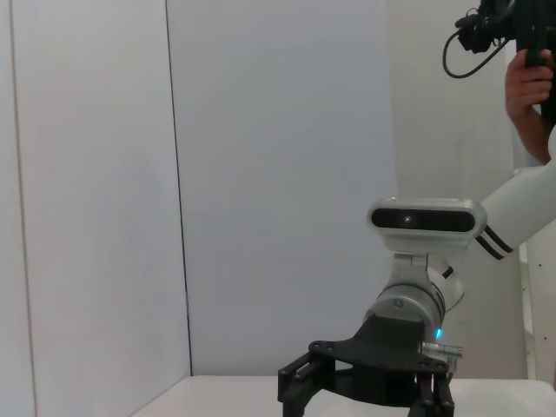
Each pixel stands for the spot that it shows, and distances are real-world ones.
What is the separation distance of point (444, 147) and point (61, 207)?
1.12 metres

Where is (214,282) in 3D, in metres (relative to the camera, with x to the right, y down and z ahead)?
(-0.105, 0.130, 0.955)

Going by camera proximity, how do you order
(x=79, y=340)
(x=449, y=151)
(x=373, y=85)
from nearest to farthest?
(x=79, y=340)
(x=373, y=85)
(x=449, y=151)

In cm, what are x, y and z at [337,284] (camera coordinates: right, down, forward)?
(11.2, 12.7, 91.0)

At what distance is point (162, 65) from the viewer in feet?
2.98

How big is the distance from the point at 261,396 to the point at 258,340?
133mm

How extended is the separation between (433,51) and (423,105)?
5.88 inches

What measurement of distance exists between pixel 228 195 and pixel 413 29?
85.5 cm

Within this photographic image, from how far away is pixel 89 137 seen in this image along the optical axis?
71.4 centimetres

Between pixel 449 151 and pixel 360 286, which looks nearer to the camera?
pixel 360 286

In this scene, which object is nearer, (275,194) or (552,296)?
(275,194)

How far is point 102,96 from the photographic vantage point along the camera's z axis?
747 millimetres

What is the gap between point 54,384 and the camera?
2.059 ft

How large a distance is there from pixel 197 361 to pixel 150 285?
0.692 feet

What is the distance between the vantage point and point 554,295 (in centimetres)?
153.1

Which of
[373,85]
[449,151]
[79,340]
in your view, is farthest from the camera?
[449,151]

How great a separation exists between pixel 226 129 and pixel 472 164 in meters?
0.84

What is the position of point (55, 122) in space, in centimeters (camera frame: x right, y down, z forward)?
(-26.5, -10.9, 65.2)

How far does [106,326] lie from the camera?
73.2cm

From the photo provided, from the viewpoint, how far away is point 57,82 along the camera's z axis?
0.66m

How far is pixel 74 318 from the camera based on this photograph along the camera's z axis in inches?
26.36

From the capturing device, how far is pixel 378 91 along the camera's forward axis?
34.58 inches

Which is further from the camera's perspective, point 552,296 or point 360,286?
point 552,296
